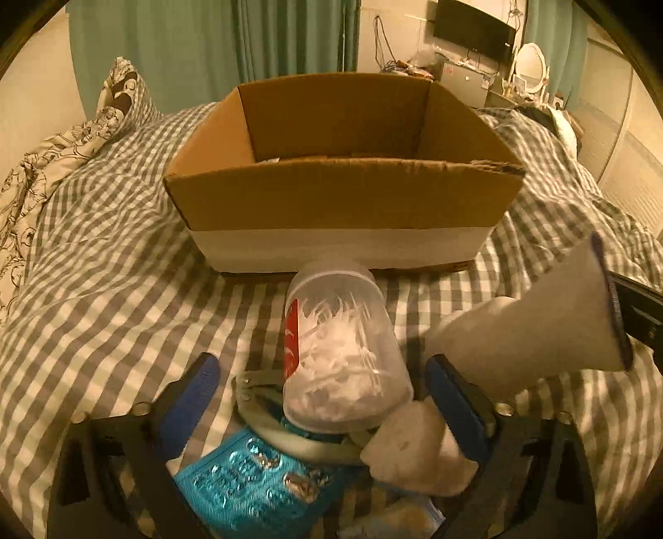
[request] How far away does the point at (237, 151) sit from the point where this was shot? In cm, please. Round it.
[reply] 22 centimeters.
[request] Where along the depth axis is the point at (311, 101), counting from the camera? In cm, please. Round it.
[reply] 22 centimeters.
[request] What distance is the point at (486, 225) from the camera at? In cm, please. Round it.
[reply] 14 centimeters.
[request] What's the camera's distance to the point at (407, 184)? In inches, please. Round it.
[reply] 5 inches.
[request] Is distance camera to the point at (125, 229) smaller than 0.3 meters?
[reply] Yep.
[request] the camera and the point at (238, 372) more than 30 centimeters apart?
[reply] Nope.
